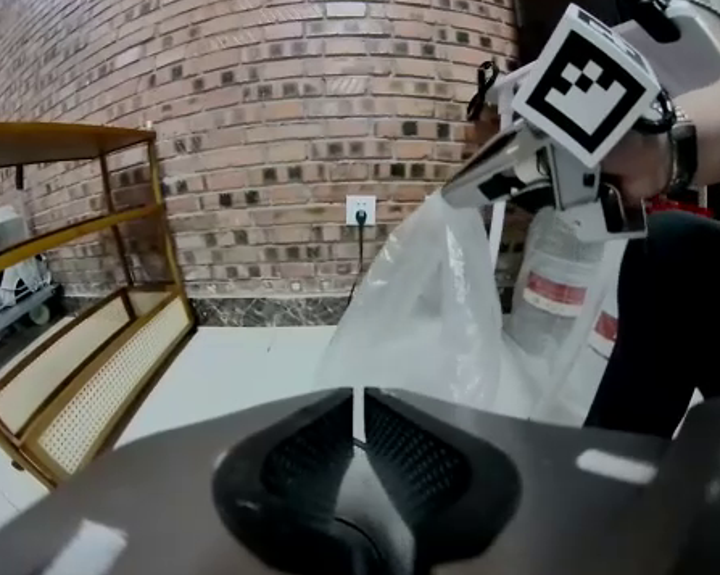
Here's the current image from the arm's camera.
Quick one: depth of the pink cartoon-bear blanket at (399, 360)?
Not in this picture.
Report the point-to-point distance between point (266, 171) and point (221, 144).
16.0 cm.
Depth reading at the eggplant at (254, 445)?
Eggplant not visible.
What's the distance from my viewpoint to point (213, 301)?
76.5 cm.
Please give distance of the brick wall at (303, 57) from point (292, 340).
83.7 cm.
